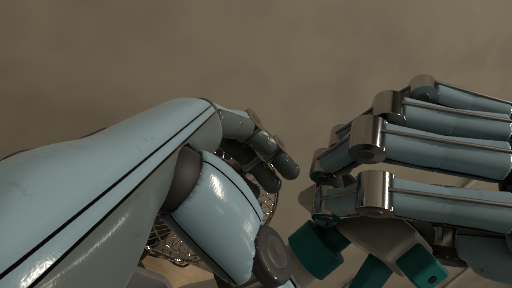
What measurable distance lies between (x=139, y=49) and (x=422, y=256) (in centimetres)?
55.3

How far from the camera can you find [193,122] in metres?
0.125

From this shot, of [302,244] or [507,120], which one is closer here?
[507,120]

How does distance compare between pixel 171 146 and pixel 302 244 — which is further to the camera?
pixel 302 244

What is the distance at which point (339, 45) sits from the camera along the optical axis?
70.7cm

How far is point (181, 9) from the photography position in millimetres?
558

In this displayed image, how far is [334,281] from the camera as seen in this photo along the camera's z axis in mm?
1220

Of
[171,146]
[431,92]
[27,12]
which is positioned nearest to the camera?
[171,146]

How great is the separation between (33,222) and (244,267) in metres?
0.073

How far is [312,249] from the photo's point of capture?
0.190 m

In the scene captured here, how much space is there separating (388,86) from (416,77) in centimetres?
69.4

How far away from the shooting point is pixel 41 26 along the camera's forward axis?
50.0cm

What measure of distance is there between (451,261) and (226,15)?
539 millimetres

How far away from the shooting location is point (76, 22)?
0.513 metres

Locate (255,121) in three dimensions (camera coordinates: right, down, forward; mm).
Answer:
(0, -15, 209)

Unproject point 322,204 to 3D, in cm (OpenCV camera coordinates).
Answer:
(3.5, 3.2, 16.7)

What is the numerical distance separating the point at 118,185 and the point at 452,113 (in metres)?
0.154

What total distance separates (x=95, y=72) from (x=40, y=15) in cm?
11.2

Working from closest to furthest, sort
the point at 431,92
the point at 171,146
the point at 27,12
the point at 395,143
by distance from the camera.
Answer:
the point at 171,146 → the point at 395,143 → the point at 431,92 → the point at 27,12

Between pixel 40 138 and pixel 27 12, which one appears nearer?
pixel 27 12

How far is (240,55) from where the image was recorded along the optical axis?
25.11 inches

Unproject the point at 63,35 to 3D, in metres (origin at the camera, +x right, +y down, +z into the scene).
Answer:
(-0.313, -0.177, 0.516)

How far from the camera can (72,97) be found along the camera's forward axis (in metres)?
0.567
